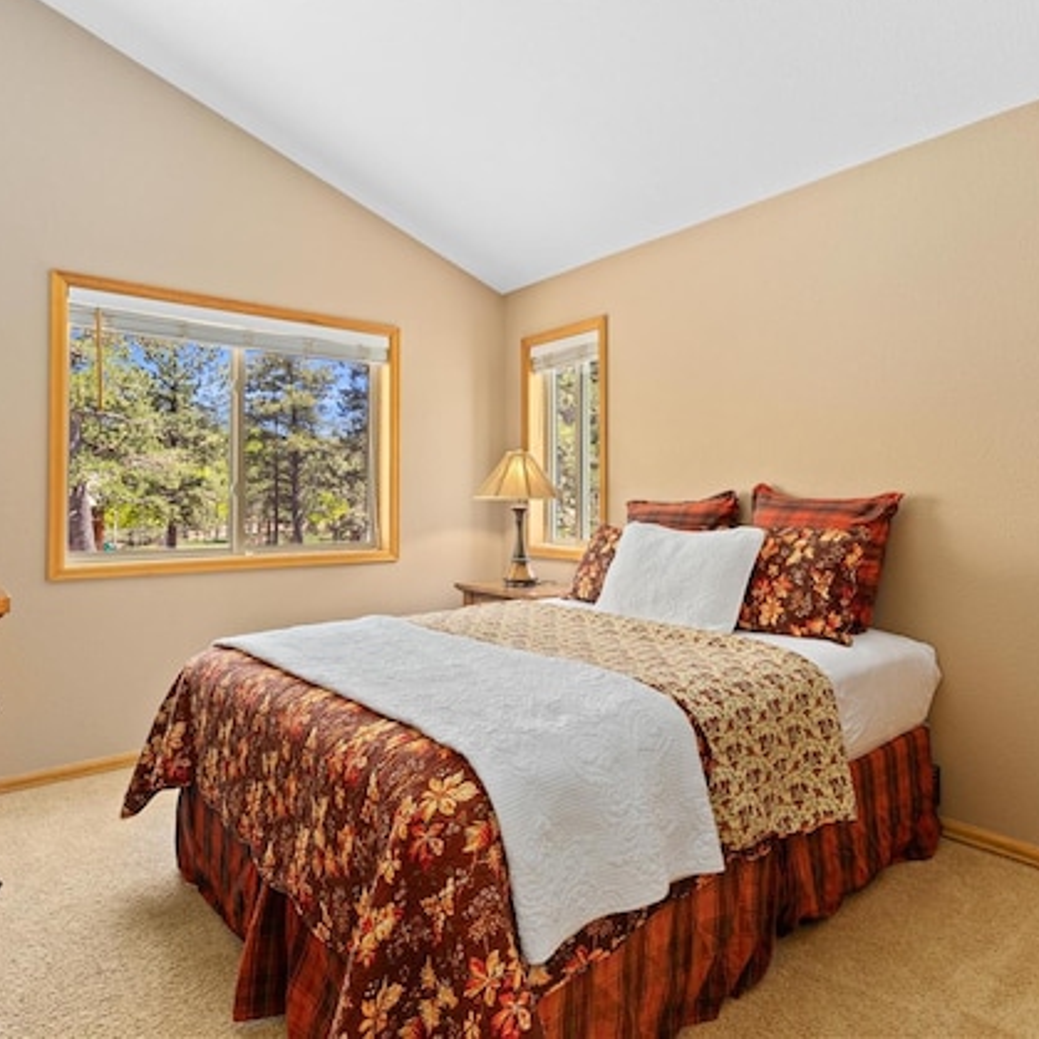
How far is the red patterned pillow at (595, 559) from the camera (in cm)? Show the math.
Edge pixels: (609, 525), (580, 602)
True span ≈ 34.3 cm
Apparent span = √((609 − 580)² + (602 − 525)²) = 82 px
Focal length ≈ 750 px
Depth = focal length × true span ÷ apparent span = 750 × 34.3 ÷ 82 = 313.7 cm
